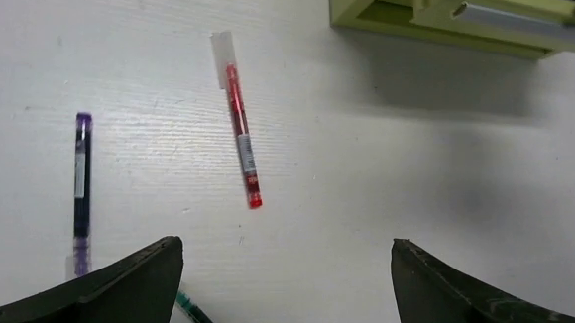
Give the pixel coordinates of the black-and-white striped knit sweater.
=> I can't tell, because I don't see any black-and-white striped knit sweater.
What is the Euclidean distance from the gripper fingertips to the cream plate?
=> I can't find the cream plate in this picture.
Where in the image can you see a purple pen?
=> (81, 189)
